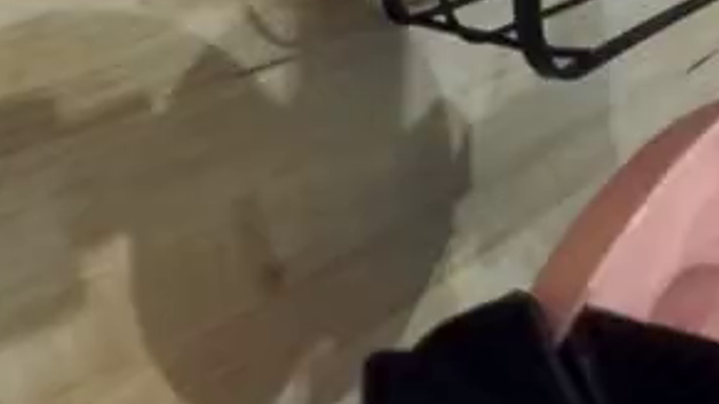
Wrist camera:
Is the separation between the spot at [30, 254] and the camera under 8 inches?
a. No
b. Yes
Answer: a.
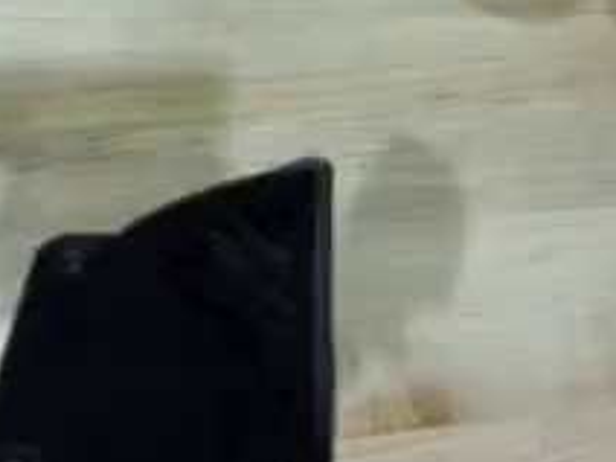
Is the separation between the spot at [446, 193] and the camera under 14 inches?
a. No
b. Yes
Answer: a.
